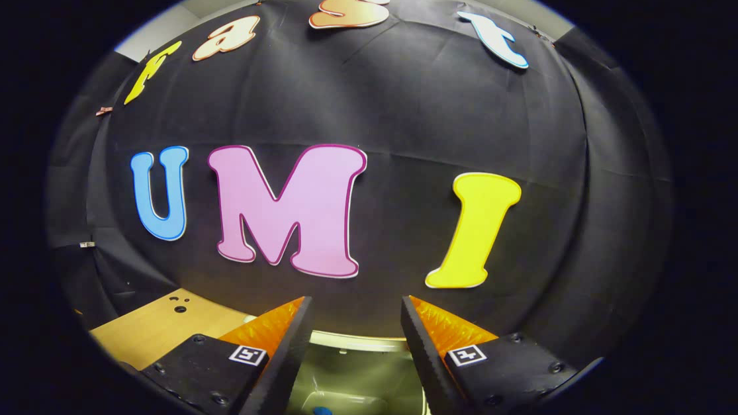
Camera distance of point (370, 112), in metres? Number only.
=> 0.337
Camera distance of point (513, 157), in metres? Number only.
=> 0.343
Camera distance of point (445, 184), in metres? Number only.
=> 0.359
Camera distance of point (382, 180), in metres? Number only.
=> 0.362
